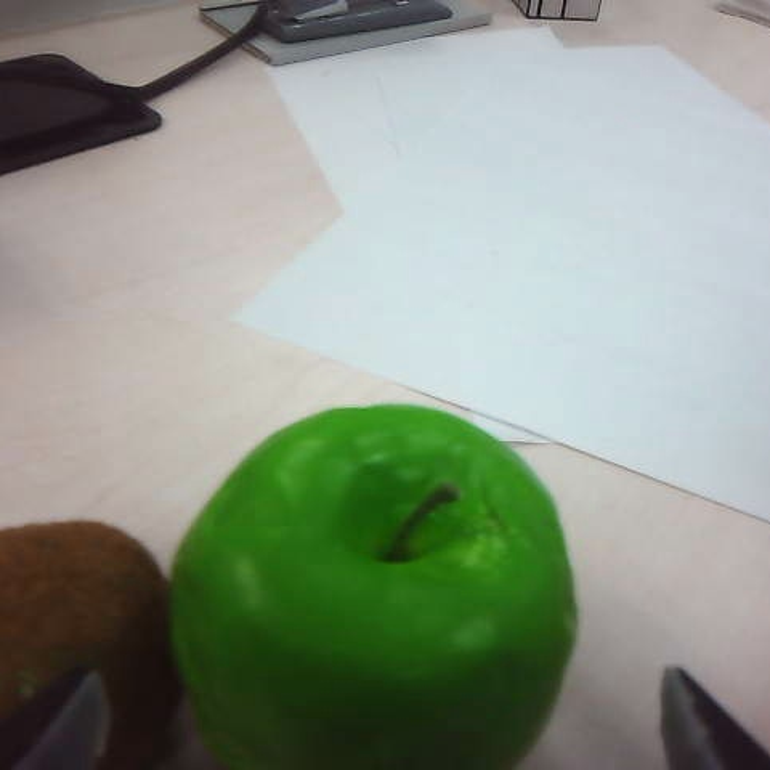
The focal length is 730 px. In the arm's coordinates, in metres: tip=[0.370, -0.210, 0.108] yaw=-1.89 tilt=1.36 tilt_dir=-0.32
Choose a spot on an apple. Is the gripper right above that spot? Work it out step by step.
Apple: at (376, 616)
Spot straight below the gripper: (382, 761)
Error right in the picture ~ -0.002 m
Error up in the picture ~ 0.017 m
Picture right, in the arm's axes = (cos(yaw), sin(yaw)) = (cos(-1.89), sin(-1.89)) = (-0.314, -0.949)
Picture up, in the arm's axes = (-sin(yaw), cos(yaw)) = (0.949, -0.314)
Move = error right * picture right + error up * picture up = -0.002 * (-0.314, -0.949) + 0.017 * (0.949, -0.314) = (0.017, -0.003) m
Goal = tip + move = (0.370, -0.210) + (0.017, -0.003) = (0.387, -0.213) m
Distance to move = sqrt(0.017**2 + (-0.003)**2) = 0.017 m
Lined up (within 0.02 m)? 0.017 < 0.02, so yes
